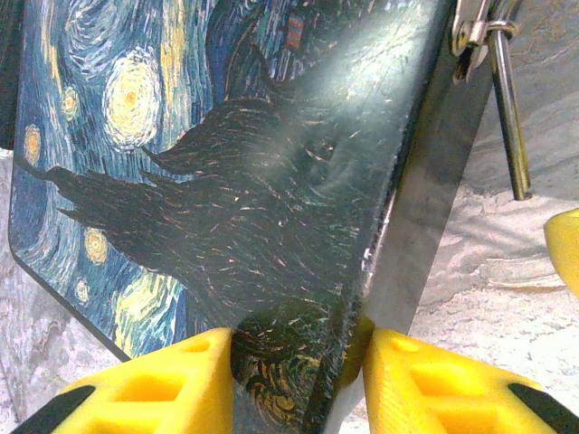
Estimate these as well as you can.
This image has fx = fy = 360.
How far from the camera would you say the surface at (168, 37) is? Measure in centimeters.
10.1
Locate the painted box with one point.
(227, 181)
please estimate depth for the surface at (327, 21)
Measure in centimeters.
7.3
